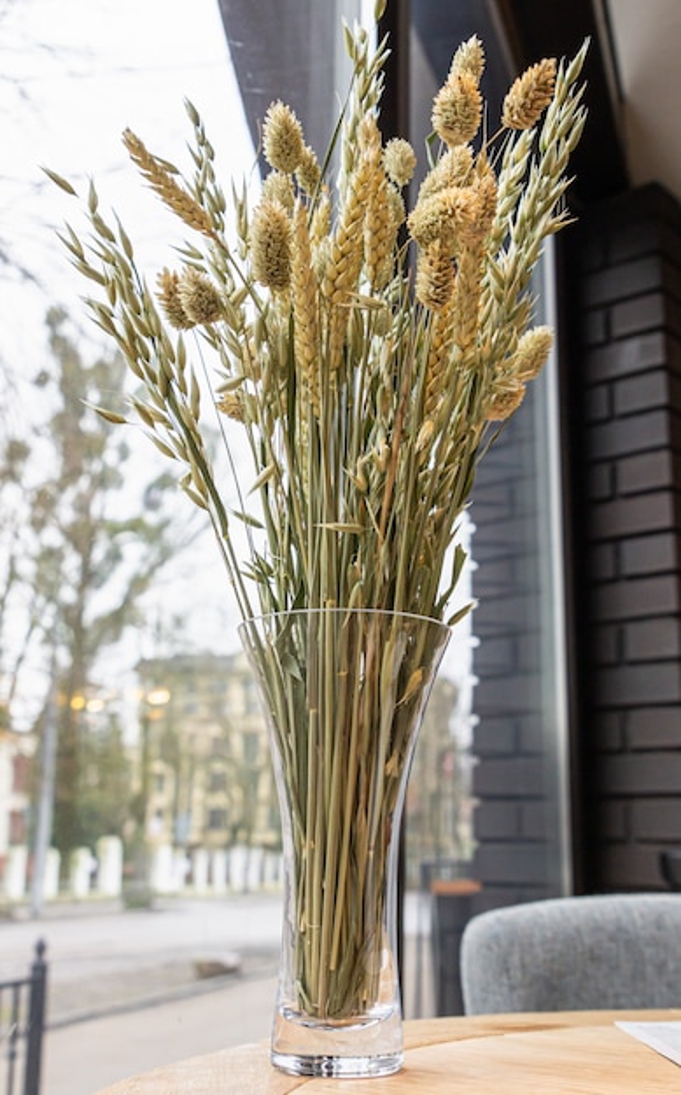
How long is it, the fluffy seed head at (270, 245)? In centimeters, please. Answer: 4.6
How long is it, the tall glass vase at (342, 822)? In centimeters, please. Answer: 24.9
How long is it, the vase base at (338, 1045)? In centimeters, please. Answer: 6.7
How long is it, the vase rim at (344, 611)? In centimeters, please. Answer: 11.2
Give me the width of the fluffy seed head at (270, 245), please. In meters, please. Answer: 0.021
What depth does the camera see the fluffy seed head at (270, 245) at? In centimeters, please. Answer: 94.3
